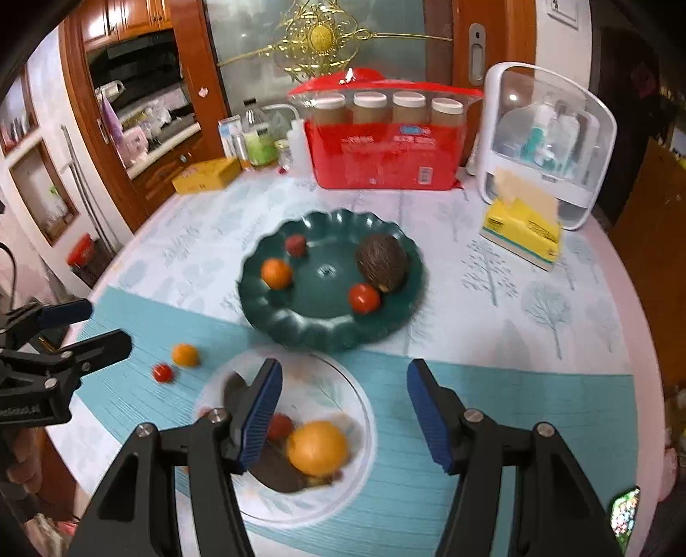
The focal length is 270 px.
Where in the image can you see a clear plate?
[362, 404]

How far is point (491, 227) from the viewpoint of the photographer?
0.363 metres

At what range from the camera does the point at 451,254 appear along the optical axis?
36.6cm

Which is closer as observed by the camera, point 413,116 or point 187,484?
point 187,484

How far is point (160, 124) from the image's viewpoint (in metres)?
1.159

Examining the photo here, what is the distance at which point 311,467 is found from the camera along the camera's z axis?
173 millimetres

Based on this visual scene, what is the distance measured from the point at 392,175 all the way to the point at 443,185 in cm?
10.7

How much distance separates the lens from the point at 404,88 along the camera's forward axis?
0.347 metres

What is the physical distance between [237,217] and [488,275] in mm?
456

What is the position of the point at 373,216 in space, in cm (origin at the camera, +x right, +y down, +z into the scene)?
(4.7, -9.6, 39.5)

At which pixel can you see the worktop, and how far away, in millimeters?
(494, 308), 298 millimeters

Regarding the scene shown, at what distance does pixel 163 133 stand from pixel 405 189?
5.213 feet

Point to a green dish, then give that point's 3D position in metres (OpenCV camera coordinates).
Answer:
(299, 329), at (-0.050, 0.059, 0.296)

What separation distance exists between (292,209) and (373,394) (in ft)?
1.190

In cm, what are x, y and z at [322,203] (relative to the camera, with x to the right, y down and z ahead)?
(-3.9, -14.1, 48.2)

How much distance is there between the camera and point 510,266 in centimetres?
34.1

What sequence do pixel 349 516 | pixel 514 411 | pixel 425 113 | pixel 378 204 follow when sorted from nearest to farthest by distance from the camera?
1. pixel 349 516
2. pixel 514 411
3. pixel 425 113
4. pixel 378 204

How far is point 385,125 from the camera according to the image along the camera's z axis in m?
0.382

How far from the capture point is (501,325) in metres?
0.281

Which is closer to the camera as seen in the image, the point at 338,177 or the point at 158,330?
the point at 158,330
